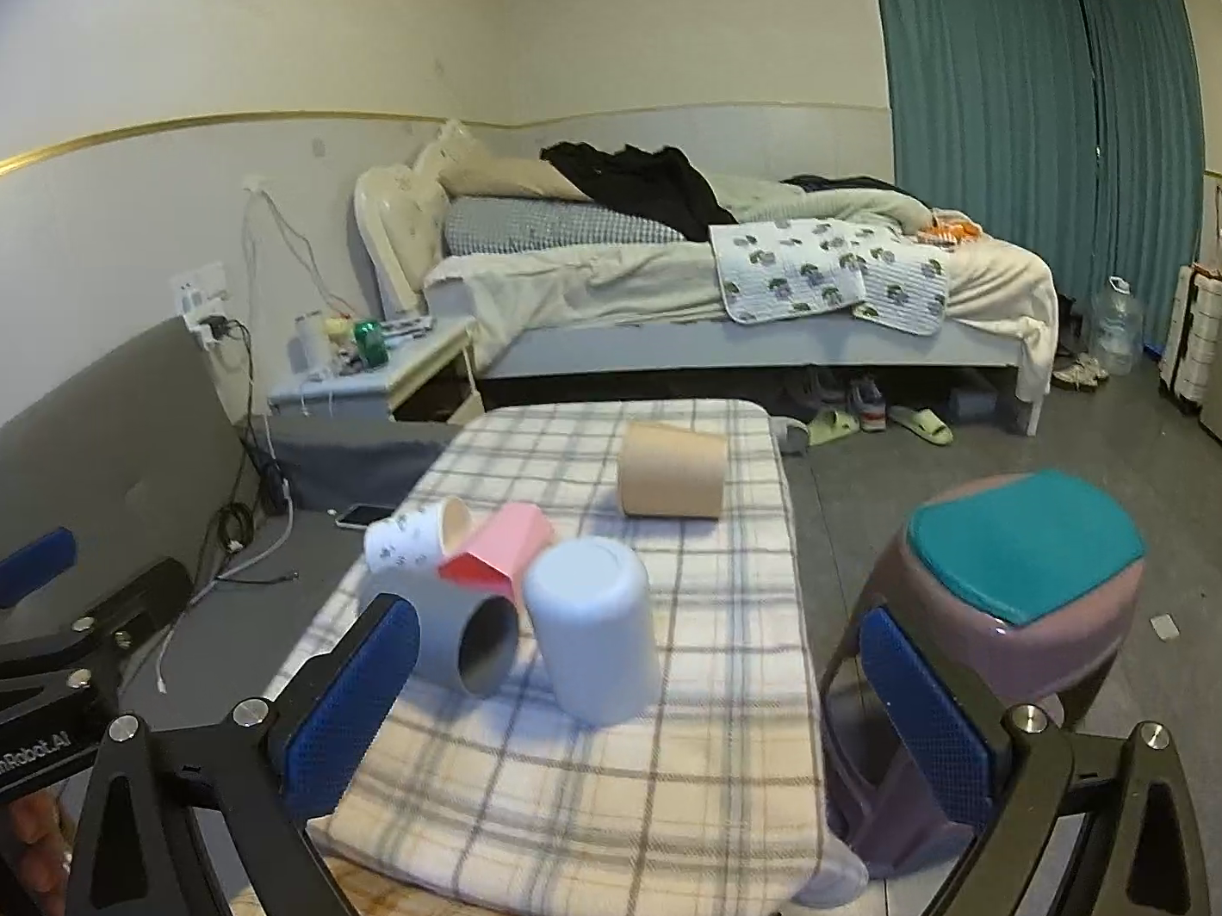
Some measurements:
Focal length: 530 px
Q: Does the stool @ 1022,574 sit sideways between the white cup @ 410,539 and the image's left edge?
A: no
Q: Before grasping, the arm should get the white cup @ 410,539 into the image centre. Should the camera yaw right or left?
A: left
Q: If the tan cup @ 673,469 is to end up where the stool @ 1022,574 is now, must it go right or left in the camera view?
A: right
